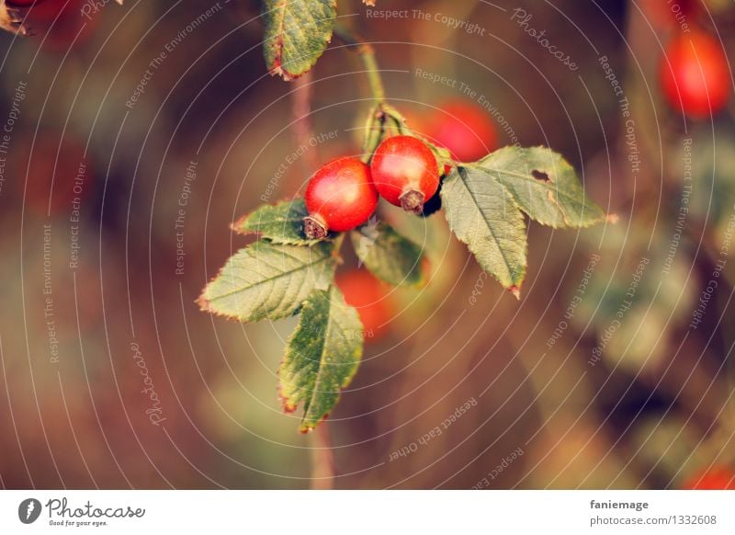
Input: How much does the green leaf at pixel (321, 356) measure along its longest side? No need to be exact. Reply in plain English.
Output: About 3 centimeters.
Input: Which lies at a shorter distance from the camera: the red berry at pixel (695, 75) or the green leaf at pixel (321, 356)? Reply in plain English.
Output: The green leaf is the nearer one.
